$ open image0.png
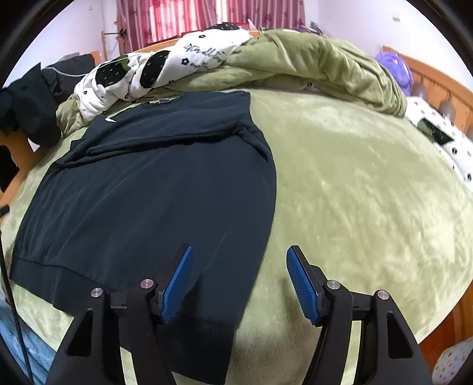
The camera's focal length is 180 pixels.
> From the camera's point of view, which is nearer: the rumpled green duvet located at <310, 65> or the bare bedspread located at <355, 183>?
bare bedspread
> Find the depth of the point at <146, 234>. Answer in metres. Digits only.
0.176
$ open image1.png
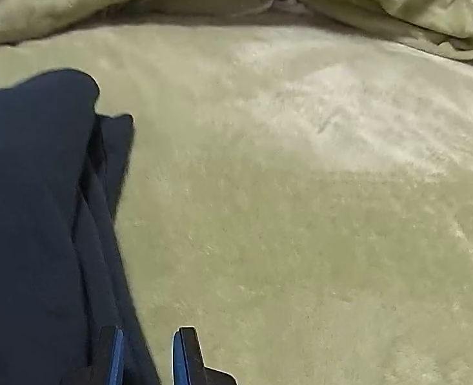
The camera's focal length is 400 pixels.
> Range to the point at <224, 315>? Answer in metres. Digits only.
0.189
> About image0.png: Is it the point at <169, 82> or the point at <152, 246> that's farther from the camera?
point at <169, 82>
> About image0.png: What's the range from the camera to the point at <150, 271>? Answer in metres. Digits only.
0.146
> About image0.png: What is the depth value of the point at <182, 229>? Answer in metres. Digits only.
0.180
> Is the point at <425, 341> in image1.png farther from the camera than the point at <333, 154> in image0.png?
no
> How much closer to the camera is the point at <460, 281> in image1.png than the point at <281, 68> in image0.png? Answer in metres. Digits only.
0.254
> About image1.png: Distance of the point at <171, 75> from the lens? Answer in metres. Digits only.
0.370
